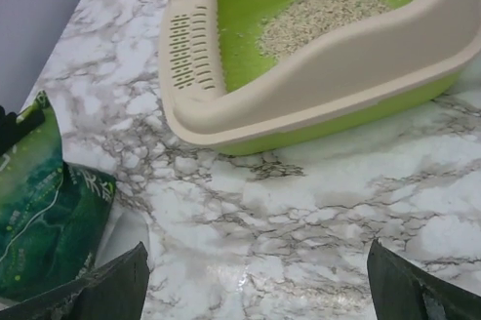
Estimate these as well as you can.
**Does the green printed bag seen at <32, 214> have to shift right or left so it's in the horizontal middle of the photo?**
right

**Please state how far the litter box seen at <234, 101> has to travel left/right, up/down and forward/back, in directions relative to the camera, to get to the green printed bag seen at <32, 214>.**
21.9 cm to the left, 11.2 cm down, 2.5 cm forward

